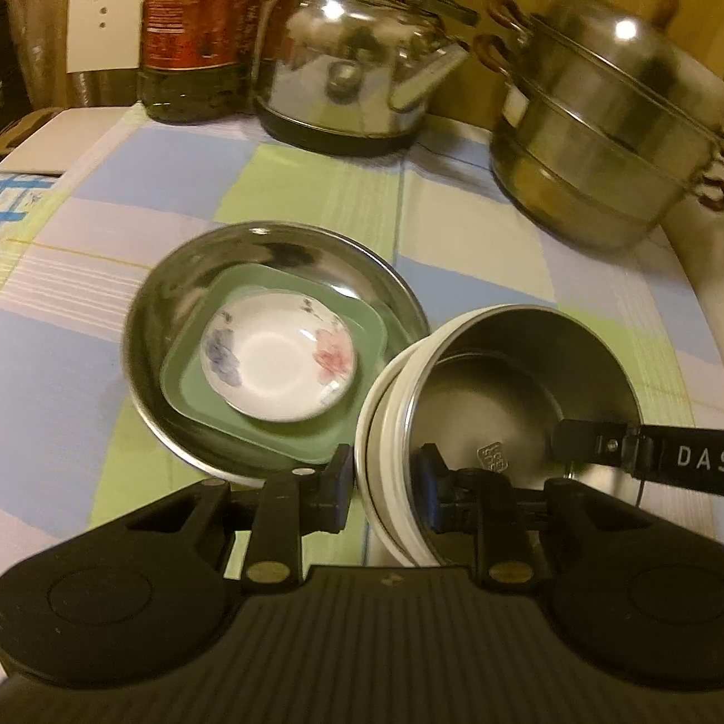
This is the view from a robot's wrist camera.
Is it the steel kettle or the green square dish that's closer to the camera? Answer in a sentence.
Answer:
The nearer to the camera, of the steel kettle and the green square dish, is the green square dish.
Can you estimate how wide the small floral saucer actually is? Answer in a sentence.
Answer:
The small floral saucer is roughly 0.11 m across.
